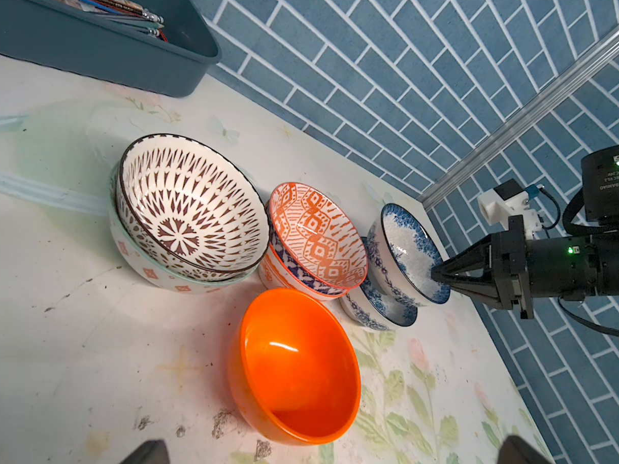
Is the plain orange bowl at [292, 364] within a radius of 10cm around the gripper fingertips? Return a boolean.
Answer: false
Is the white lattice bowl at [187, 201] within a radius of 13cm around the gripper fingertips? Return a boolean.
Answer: false
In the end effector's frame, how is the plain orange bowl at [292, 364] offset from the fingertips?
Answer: left 3.3cm, down 12.7cm and forward 15.8cm
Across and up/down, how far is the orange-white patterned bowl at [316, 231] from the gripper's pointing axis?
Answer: left 1.6cm and down 6.5cm
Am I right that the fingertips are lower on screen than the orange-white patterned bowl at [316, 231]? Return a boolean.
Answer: true
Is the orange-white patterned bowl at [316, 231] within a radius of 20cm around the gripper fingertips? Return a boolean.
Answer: false
